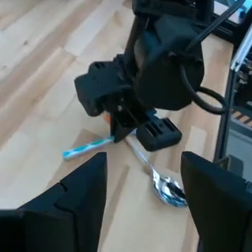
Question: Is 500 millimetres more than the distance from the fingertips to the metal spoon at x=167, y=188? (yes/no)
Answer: yes

